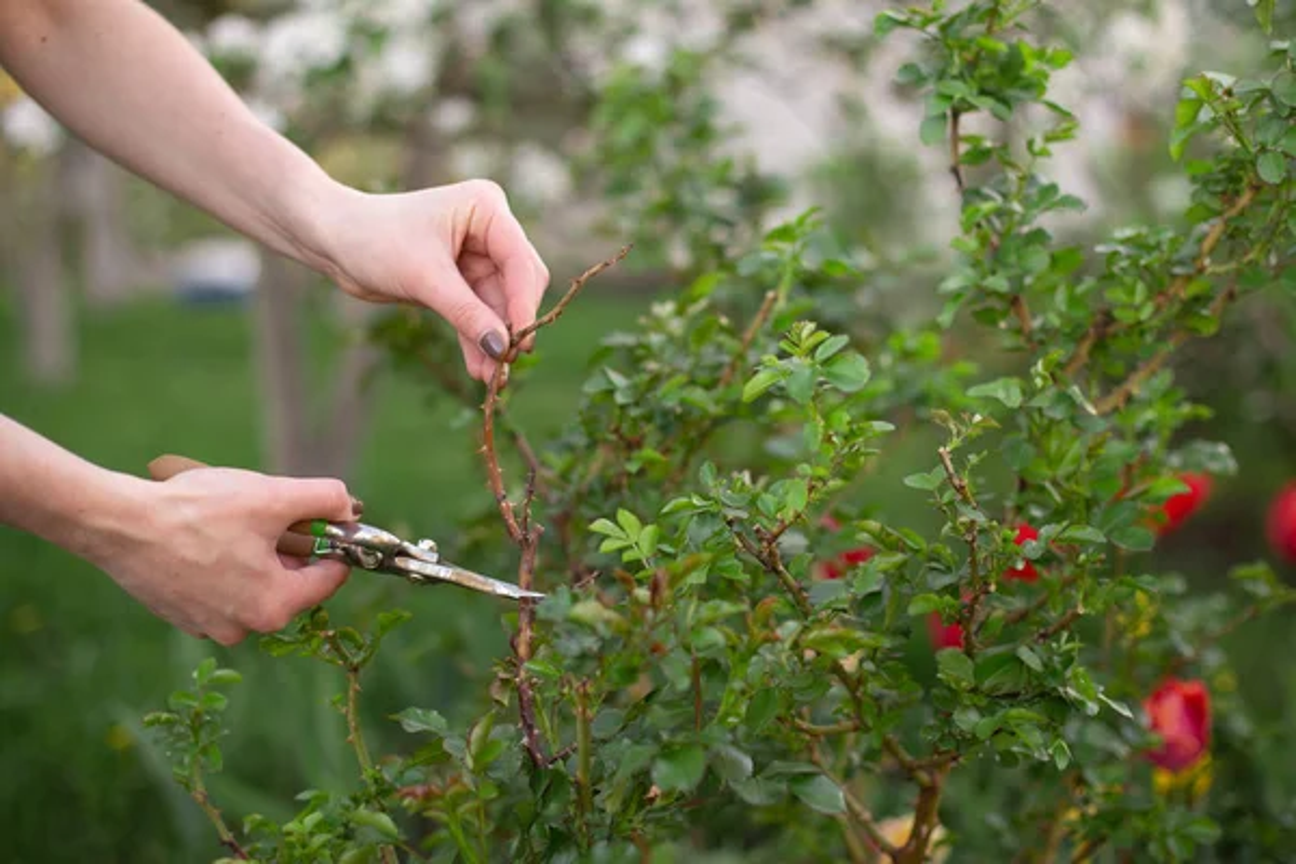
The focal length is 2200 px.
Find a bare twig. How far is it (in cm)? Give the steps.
Pixel: (525, 523)
Opposite edges: (530, 757), (577, 277)
Size in pixels = √((577 − 530)² + (757 − 277)²) = 482 px
True size ≈ 23.1 cm
Distance from the camera = focal length × true size ÷ size in pixels = 2200 × 23.1 ÷ 482 = 105.4 cm
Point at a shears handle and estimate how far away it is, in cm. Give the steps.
Pixel: (286, 543)
Opposite edges: (154, 461), (318, 536)
Size in pixels = √((318 − 154)² + (536 − 461)²) = 180 px
True size ≈ 8.8 cm
Distance from the camera = focal length × true size ÷ size in pixels = 2200 × 8.8 ÷ 180 = 107.6 cm
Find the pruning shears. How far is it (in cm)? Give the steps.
Pixel: (366, 547)
Opposite edges: (150, 474), (538, 599)
Size in pixels = √((538 − 150)² + (599 − 474)²) = 408 px
True size ≈ 19.9 cm
Distance from the camera = focal length × true size ÷ size in pixels = 2200 × 19.9 ÷ 408 = 107.3 cm
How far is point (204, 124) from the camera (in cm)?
125.0
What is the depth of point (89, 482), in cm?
103.2
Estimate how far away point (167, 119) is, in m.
1.258
